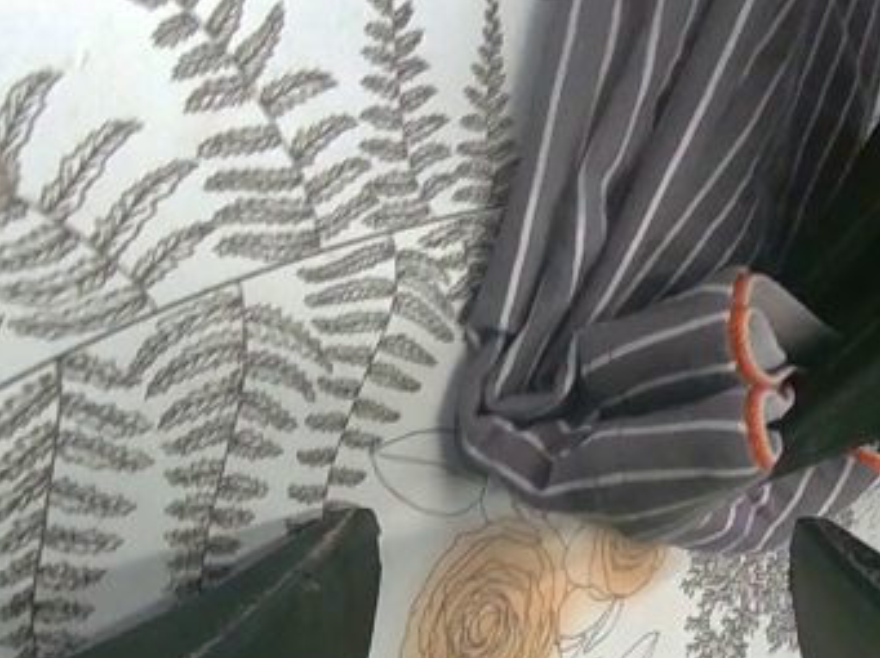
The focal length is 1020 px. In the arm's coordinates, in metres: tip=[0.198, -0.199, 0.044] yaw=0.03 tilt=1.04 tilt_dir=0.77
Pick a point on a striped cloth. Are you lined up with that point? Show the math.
Striped cloth: at (638, 339)
Going straight down, the gripper lands at: (451, 497)
Offset right in the image ~ 0.023 m
Offset up in the image ~ 0.025 m
Image right, in the arm's axes = (cos(yaw), sin(yaw)) = (cos(0.03), sin(0.03)) = (1.000, 0.030)
Image up, in the arm's axes = (-sin(yaw), cos(yaw)) = (-0.030, 1.000)
Move = offset right * image right + offset up * image up = 0.023 * (1.000, 0.030) + 0.025 * (-0.030, 1.000) = (0.022, 0.026) m
Goal = tip + move = (0.198, -0.199) + (0.022, 0.026) = (0.220, -0.173) m
Distance to move = sqrt(0.022**2 + 0.026**2) = 0.034 m
Lined up (within 0.02 m)? 0.034 >= 0.02, so no
